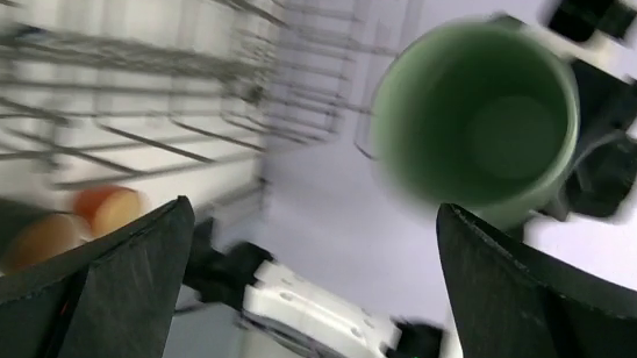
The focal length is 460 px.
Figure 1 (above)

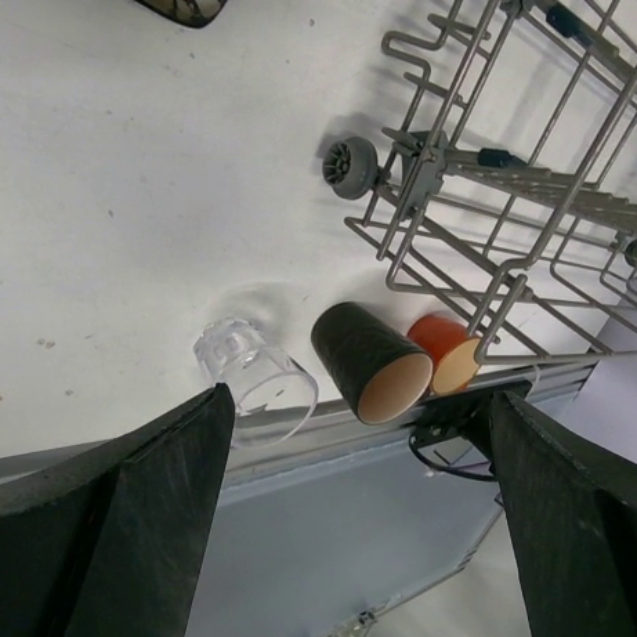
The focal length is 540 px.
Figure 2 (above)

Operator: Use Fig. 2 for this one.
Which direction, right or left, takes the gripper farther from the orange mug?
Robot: left
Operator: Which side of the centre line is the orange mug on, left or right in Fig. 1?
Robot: left
